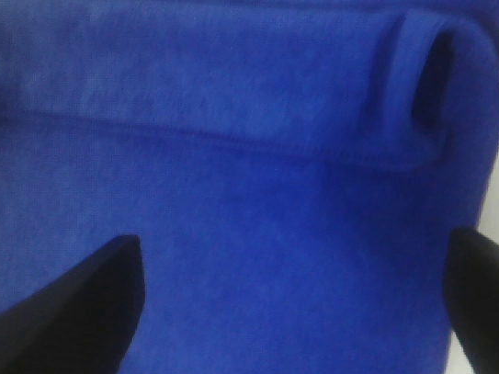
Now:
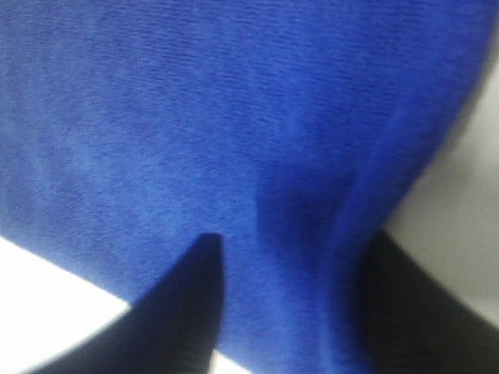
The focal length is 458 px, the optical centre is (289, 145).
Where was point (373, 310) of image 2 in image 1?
on the gripper
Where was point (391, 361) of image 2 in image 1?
on the gripper
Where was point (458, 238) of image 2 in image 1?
out of view
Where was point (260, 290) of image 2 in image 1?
out of view
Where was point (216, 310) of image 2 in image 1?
on the gripper
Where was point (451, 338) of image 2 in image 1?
on the gripper
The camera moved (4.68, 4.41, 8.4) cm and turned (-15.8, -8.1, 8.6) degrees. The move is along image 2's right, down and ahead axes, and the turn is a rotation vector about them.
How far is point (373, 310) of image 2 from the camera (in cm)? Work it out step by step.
Same point in image 1: it moves with the camera, so can't triangulate
Depth ~ 10.3 cm
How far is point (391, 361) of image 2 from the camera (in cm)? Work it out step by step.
Same point in image 1: it moves with the camera, so can't triangulate
Depth ~ 9.2 cm
